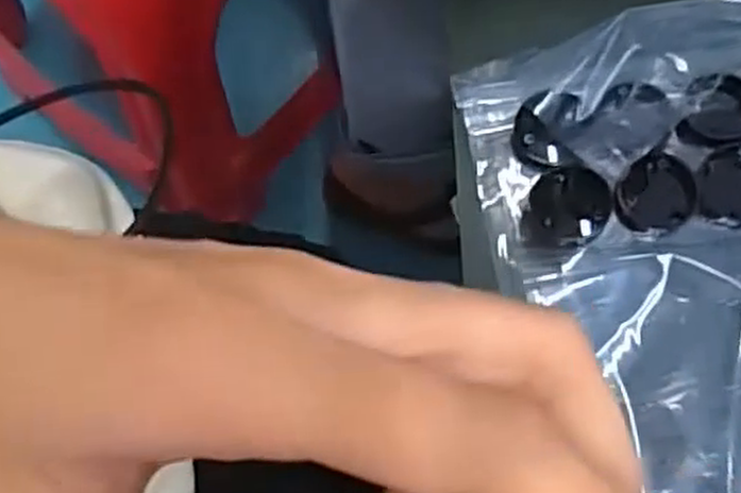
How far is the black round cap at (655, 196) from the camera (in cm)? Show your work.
Edges: (614, 191), (696, 191)
Physical size: about 3.1 cm
Size in the image = 696 - 614 = 82 px
Focal length: about 820 px
Depth = focal length * physical size / size in the image = 820 * 3.1 / 82 = 31.0 cm
